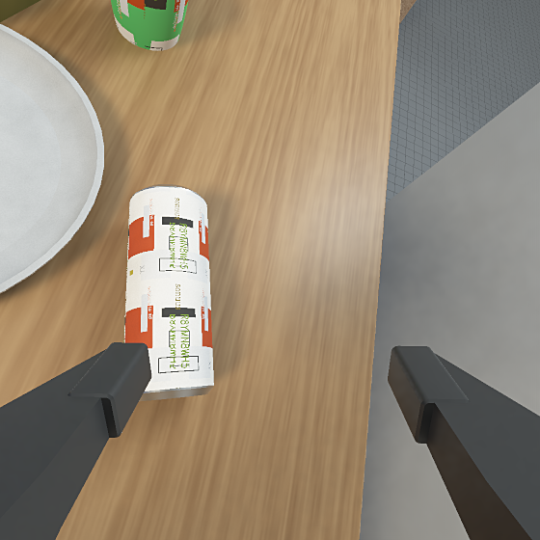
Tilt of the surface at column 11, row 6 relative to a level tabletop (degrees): 90
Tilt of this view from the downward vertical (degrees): 27
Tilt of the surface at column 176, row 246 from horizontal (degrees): 5
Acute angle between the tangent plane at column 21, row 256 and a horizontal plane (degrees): 23
